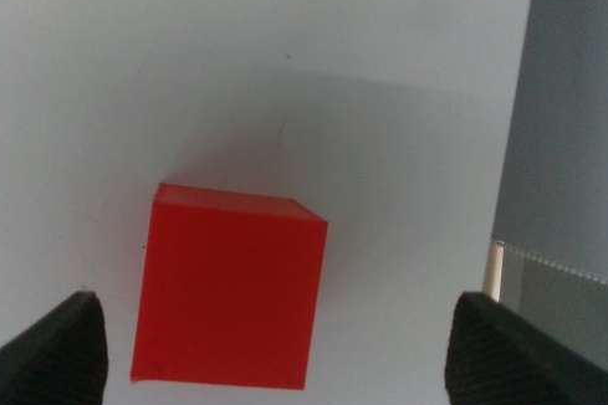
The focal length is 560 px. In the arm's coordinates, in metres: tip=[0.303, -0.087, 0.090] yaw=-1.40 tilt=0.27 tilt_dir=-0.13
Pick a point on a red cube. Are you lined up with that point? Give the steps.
Red cube: at (228, 283)
Spot straight below the gripper: (263, 293)
Error right in the picture ≈ -0.009 m
Error up in the picture ≈ 0.003 m
Picture right, in the arm's axes = (cos(yaw), sin(yaw)) = (cos(-1.40), sin(-1.40)) = (0.170, -0.985)
Picture up, in the arm's axes = (-sin(yaw), cos(yaw)) = (0.985, 0.170)
Move = error right * picture right + error up * picture up = -0.009 * (0.170, -0.985) + 0.003 * (0.985, 0.170) = (0.001, 0.009) m
Target = tip + move = (0.303, -0.087) + (0.001, 0.009) = (0.304, -0.078) m
Distance to move = sqrt(0.001^2 + 0.009^2) = 0.009 m
Lined up (within 0.02 m)? 0.009 < 0.02, so yes
